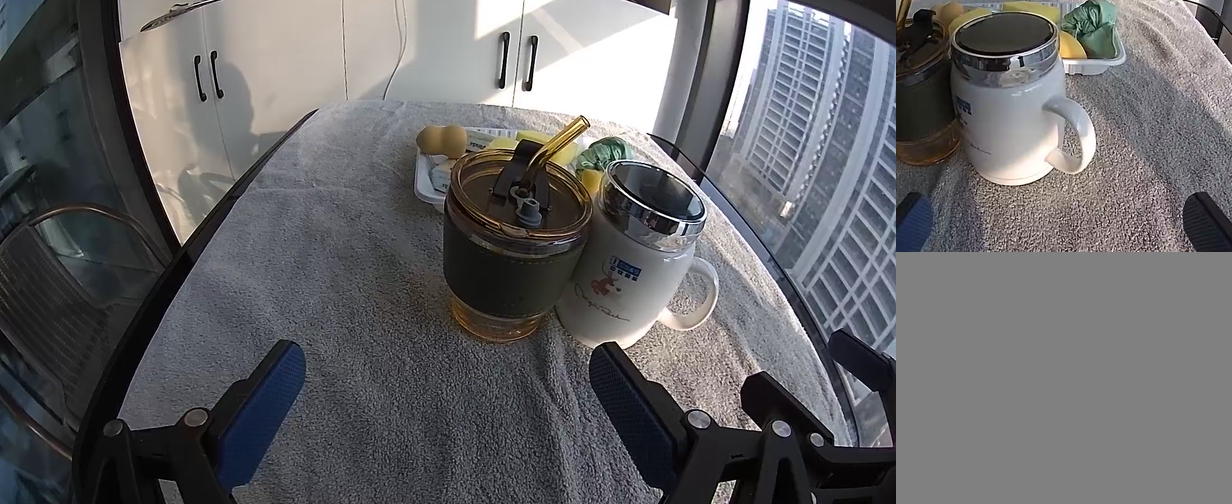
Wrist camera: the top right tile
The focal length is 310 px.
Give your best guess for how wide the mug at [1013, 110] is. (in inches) 3.2 in.
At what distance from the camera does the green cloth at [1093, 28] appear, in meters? 0.393 m.
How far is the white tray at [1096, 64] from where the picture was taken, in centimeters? 34.1 cm.
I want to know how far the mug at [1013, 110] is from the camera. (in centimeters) 19.9 cm.
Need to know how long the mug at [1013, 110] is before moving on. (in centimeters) 13.8 cm.
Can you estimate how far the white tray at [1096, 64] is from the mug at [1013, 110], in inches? 6.6 in.
